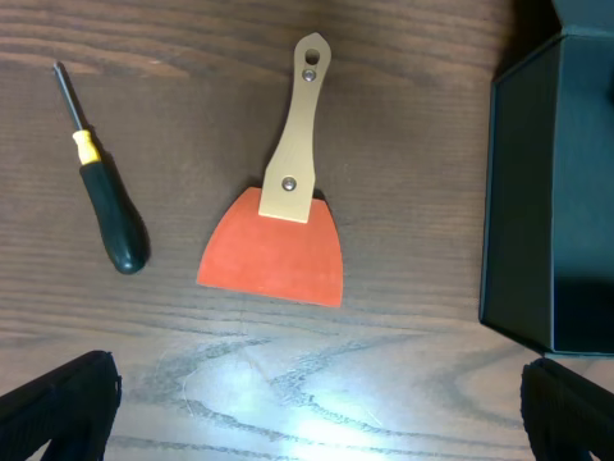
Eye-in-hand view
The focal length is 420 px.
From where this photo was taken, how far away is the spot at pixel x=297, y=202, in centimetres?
~27.9 centimetres
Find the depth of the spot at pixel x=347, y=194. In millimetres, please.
~297 millimetres
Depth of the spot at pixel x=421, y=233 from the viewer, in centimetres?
~29.9 centimetres
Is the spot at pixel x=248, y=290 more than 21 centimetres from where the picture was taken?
Yep
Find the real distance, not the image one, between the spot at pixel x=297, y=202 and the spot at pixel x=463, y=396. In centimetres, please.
~18.7 centimetres
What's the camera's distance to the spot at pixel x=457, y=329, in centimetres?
~30.0 centimetres
